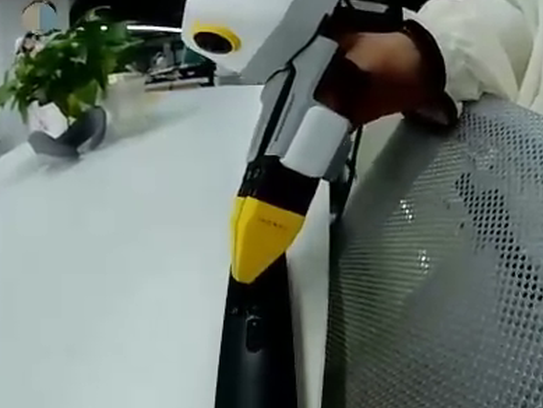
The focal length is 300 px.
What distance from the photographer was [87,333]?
0.145 metres

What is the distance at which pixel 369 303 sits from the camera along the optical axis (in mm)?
168

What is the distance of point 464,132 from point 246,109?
0.630m

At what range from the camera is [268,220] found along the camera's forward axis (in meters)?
0.142

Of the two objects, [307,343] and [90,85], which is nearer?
[307,343]

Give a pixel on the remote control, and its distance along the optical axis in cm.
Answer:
(251, 372), 11.5 cm

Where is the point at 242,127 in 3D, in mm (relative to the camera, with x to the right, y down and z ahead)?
(-55, -150, 562)

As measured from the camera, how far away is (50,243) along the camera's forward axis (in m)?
0.233

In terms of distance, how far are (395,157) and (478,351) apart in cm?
15.7

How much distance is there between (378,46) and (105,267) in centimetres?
24.1

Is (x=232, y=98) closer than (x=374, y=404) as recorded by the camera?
No

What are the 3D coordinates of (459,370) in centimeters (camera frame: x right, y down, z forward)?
(8.8, 6.9, 9.8)

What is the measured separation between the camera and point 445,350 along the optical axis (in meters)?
0.112

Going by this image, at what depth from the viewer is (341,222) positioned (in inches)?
9.46

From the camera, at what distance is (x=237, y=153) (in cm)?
42.1

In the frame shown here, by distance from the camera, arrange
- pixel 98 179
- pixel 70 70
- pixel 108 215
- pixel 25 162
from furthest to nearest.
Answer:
pixel 25 162 > pixel 70 70 > pixel 98 179 > pixel 108 215

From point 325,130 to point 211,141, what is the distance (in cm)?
37.8

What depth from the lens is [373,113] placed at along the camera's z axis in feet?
0.533

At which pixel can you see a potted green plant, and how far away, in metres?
[63, 71], 0.453 metres

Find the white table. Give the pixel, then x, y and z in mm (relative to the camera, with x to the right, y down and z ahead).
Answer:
(35,323), at (-169, 73, 147)
